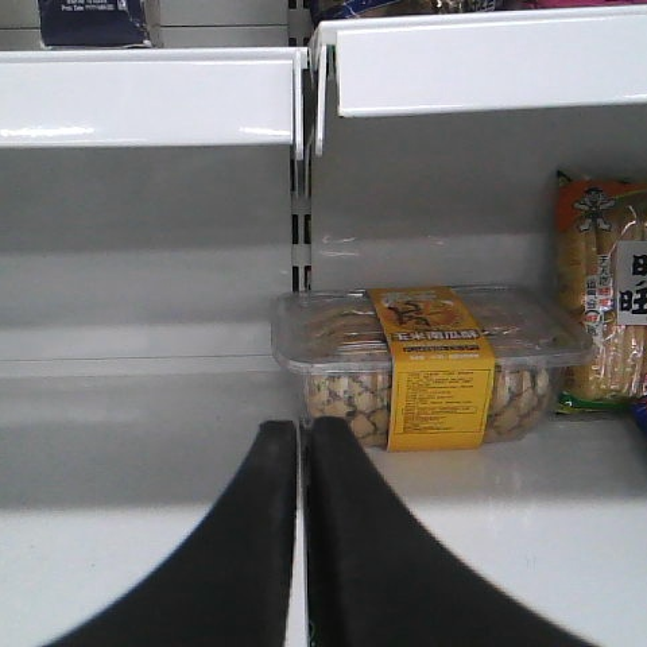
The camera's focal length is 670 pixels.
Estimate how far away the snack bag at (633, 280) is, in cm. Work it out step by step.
True size: about 18.1 cm
Edges: (631, 400), (635, 183)
Size in pixels = sqrt((635 - 631)^2 + (400 - 183)^2) = 217 px
Depth = focal length * true size / size in pixels = 670 * 18.1 / 217 = 55.9 cm
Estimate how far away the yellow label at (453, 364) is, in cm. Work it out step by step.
True size: about 7.1 cm
Edges: (393, 372), (494, 359)
Size in pixels = sqrt((494 - 393)^2 + (372 - 359)^2) = 102 px
Depth = focal length * true size / size in pixels = 670 * 7.1 / 102 = 46.6 cm
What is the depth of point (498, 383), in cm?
49.1
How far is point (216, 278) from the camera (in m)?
0.623
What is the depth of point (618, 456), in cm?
51.3
